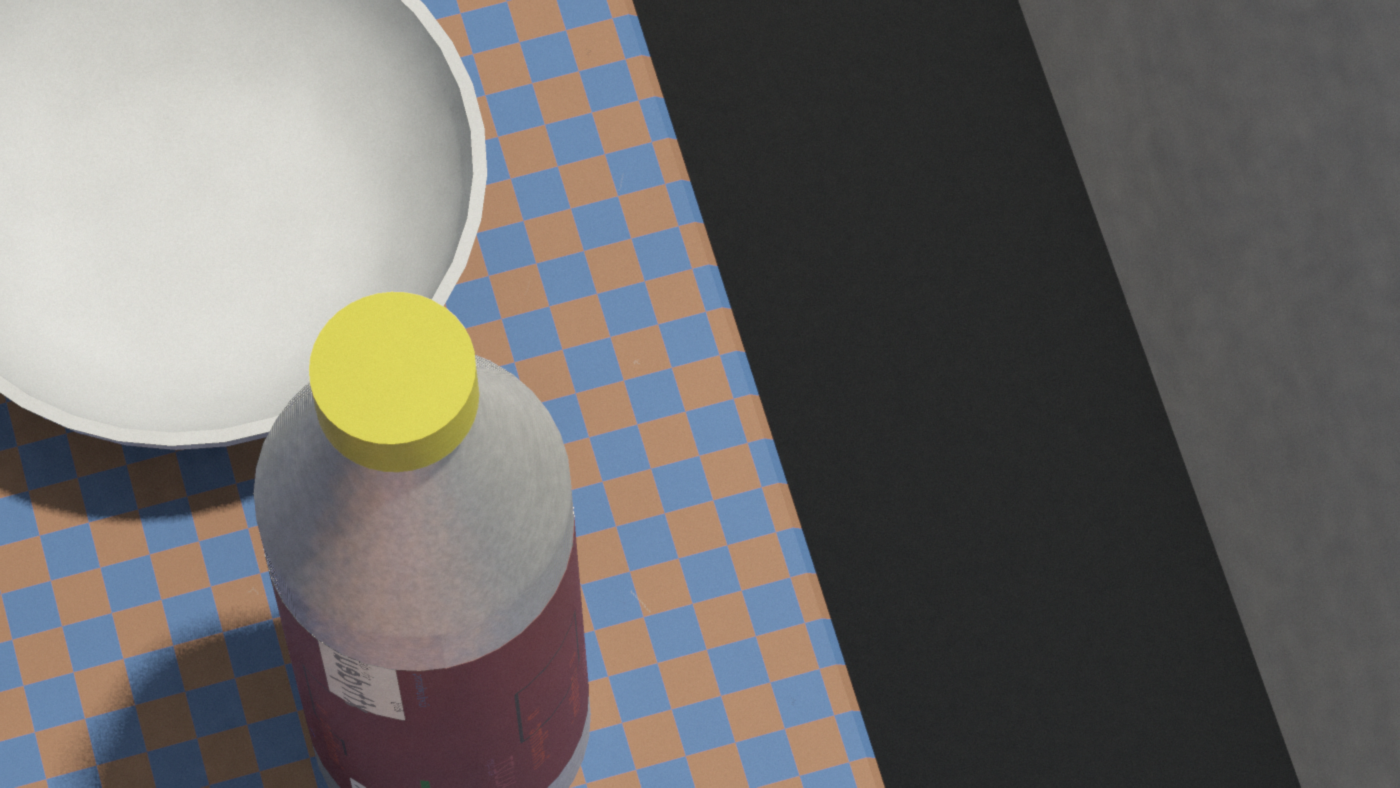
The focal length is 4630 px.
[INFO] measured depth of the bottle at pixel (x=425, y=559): 34 in
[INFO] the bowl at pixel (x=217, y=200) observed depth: 41 in
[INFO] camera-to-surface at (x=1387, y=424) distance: 54 in
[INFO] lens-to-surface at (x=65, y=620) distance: 40 in
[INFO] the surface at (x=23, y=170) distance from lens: 41 in
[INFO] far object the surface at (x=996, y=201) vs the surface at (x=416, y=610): the surface at (x=996, y=201)
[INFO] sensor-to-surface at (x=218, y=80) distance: 42 in
